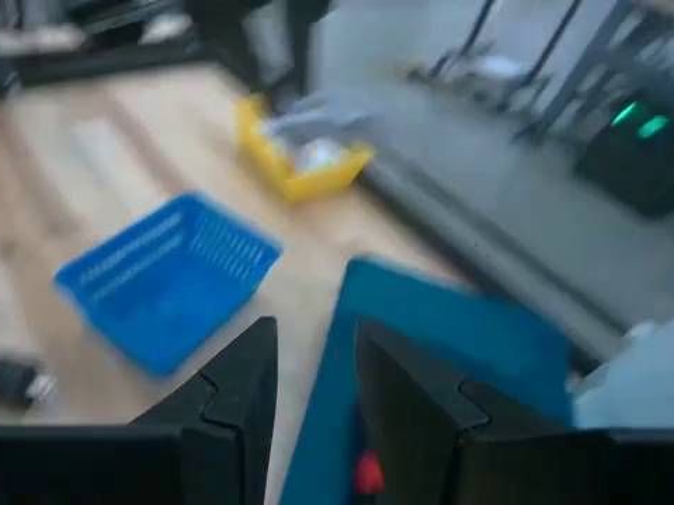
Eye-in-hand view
For the blue basket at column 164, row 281 versus the yellow bin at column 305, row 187, the item nearer the tool tip is the blue basket.
